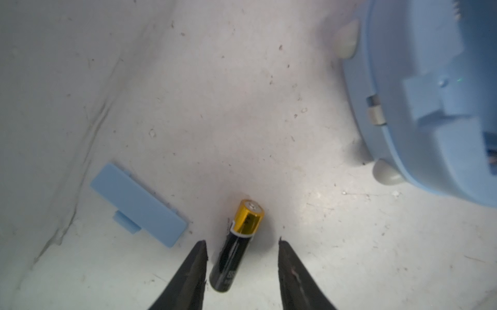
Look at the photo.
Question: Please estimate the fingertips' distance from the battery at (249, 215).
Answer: 0.8 in

